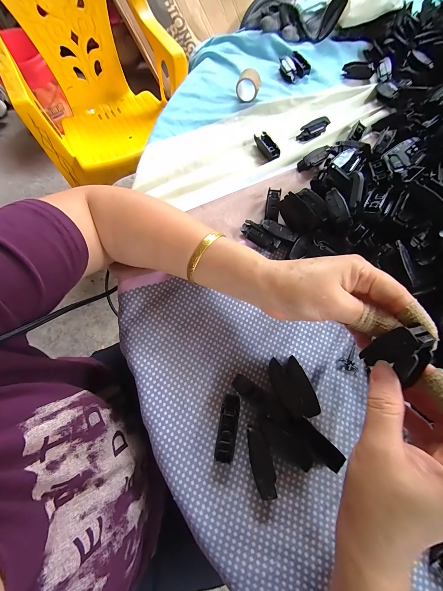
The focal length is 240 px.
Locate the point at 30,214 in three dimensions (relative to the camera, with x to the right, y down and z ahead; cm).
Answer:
(-16.1, -6.8, 20.2)

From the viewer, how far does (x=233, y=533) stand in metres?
0.203

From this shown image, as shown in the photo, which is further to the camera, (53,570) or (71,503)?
(71,503)

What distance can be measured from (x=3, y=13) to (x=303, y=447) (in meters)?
2.395

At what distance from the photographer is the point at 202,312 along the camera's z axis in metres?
0.268

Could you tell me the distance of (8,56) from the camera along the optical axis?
31.26 inches

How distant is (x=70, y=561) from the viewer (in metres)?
0.173

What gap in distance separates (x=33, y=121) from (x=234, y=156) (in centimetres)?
80.2

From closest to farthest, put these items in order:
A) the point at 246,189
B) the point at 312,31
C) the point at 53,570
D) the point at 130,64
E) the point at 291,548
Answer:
1. the point at 53,570
2. the point at 291,548
3. the point at 246,189
4. the point at 312,31
5. the point at 130,64

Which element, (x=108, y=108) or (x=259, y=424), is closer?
(x=259, y=424)

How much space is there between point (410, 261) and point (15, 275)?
1.122ft

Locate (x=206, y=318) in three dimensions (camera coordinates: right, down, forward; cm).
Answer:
(-1.6, 2.6, 26.5)

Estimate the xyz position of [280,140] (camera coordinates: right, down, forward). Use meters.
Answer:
(0.085, -0.222, 0.342)

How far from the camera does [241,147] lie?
1.139 ft

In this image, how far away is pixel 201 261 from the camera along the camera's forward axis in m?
0.212

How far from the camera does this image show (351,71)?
393 millimetres

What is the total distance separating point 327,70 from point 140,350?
0.534 meters

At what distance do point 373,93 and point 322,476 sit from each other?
53.9 cm

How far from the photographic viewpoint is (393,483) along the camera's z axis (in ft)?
0.441

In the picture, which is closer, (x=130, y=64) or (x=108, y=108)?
(x=108, y=108)

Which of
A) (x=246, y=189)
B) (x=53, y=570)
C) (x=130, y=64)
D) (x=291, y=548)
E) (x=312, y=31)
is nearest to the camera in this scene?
(x=53, y=570)

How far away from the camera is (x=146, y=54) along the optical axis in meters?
1.487

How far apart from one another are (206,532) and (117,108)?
1438mm
